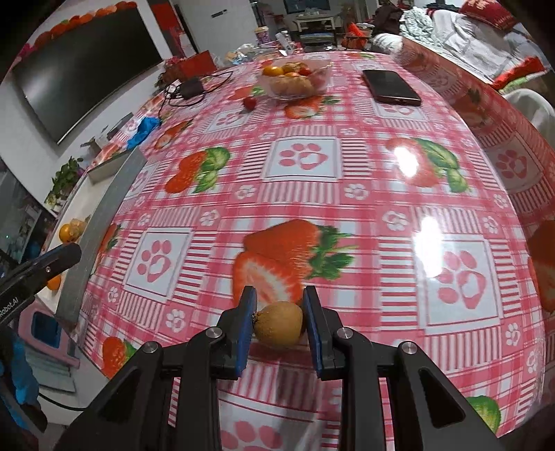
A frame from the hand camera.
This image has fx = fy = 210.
how far away is point (433, 197) from the camera in this shot
Report lengths in cm. Format: JSON
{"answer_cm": 14.3}
Depth of point (263, 333) from the viewer (cm)? Format: JSON
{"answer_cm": 9.6}
Point (145, 300) or point (424, 311): which one is nearer the camera? Format: JSON
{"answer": "point (424, 311)"}
Not the pixel distance, the real one: how far is point (191, 359) from point (433, 197) (cm)? Format: JSON
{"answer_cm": 19.4}
Compared with point (392, 327), is point (191, 359) farther from the camera? Format: JSON
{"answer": false}
